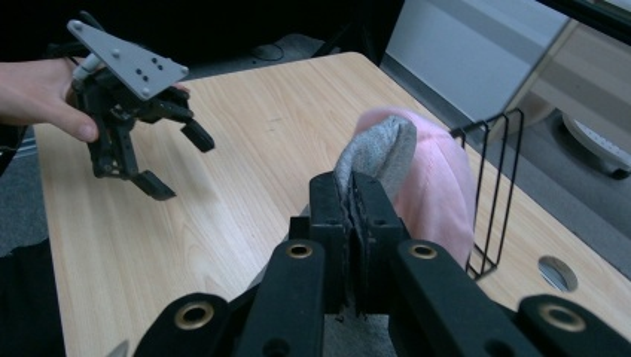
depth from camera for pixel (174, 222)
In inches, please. 15 in
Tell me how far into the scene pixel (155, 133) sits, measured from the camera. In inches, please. 18 in
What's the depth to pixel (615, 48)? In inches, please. 41 in
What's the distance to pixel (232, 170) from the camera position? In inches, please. 17 in
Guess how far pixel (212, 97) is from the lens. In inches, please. 21 in
